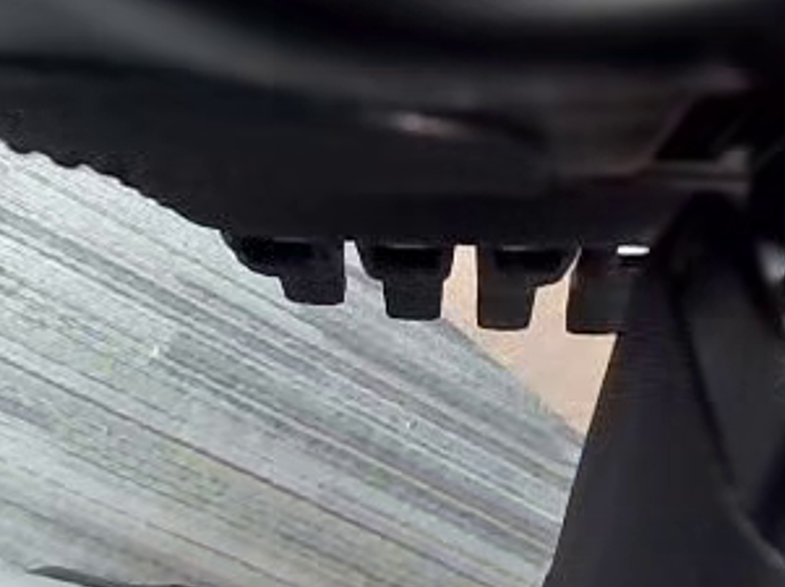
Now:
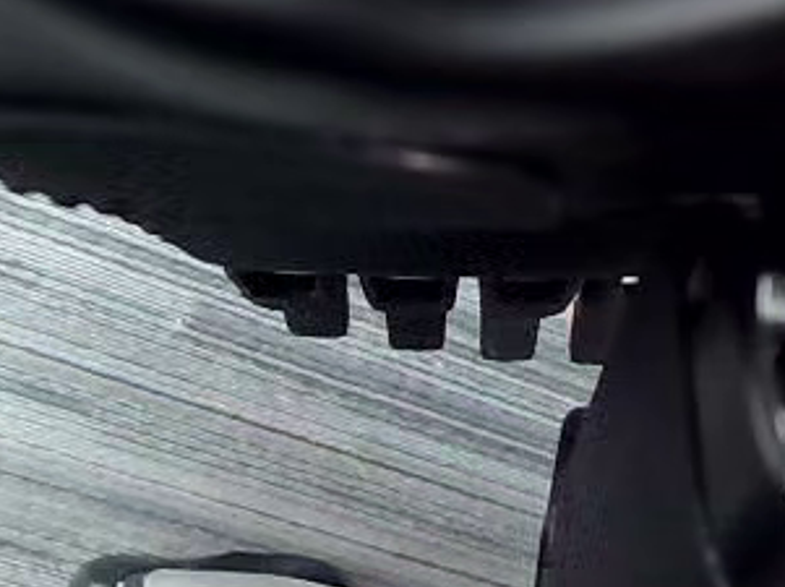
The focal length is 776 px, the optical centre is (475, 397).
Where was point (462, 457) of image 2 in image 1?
[420, 518]
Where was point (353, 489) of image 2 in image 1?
[310, 537]
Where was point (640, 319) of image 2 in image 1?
on the gripper
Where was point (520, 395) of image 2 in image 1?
[481, 463]
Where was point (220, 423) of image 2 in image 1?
[184, 456]
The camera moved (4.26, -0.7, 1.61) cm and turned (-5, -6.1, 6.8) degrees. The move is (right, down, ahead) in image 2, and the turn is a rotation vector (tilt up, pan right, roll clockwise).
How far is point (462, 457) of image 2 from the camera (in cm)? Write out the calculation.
Match in image 1: (420, 518)
Lens distortion: small
With the camera's turn undone = (420, 518) rotated by (5, 6.1, -6.8) degrees = (513, 450)
Shift in x = 513 - 462 = 51 px
Pixels from centre = 513 - 475 = 38 px
Depth = (focal length · move right - pixels from centre · move ahead) / shift = (776 · 4.26 - 38 · 1.61) / 51 = (3305.76 - 61.18) / 51 = 3244.58 / 51 = 63.6 cm
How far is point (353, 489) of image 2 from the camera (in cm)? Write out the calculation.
Match in image 1: (310, 537)
Lens distortion: small
With the camera's turn undone = (310, 537) rotated by (5, 6.1, -6.8) degrees = (409, 480)
Shift in x = 409 - 353 = 56 px
Pixels from centre = 409 - 475 = -66 px
Depth = (focal length · move right - pixels from centre · move ahead) / shift = (776 · 4.26 - (-66) · 1.61) / 56 = (3305.76 - (-106.26)) / 56 = 3412.02 / 56 = 60.9 cm
